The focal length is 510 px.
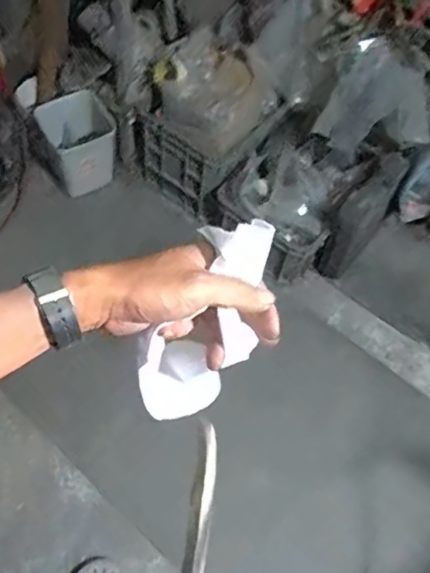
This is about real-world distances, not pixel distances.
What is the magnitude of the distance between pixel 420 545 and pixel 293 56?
130.4 centimetres

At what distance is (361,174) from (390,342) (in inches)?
20.04

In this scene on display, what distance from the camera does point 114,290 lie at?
367 millimetres

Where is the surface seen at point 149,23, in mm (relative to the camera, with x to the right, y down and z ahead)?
(-193, -721, 1556)

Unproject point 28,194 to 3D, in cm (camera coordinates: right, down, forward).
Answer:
(-61.8, -29.4, 169.0)

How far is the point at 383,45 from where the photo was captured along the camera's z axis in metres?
1.331

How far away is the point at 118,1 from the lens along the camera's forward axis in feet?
4.976

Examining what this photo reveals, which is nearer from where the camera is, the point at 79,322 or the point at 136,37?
the point at 79,322

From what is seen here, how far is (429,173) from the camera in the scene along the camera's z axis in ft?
4.946

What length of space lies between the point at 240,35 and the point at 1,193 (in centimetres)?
85.0

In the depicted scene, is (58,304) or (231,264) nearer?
(58,304)

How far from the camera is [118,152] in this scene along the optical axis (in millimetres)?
1649

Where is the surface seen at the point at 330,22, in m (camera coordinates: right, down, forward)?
(0.274, -0.633, 1.413)

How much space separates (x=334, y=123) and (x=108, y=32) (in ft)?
2.242

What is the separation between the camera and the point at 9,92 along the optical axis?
1.580 metres

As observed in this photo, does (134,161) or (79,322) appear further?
(134,161)

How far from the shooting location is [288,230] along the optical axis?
1.537m

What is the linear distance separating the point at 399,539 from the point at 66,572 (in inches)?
32.49

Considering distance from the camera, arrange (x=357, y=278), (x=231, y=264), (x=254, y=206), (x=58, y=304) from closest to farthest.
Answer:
(x=58, y=304)
(x=231, y=264)
(x=254, y=206)
(x=357, y=278)

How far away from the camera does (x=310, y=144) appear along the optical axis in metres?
1.698

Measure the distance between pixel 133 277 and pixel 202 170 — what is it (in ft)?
4.109

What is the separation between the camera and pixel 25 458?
1.258 m

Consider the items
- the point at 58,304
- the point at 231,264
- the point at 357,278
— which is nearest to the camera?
the point at 58,304
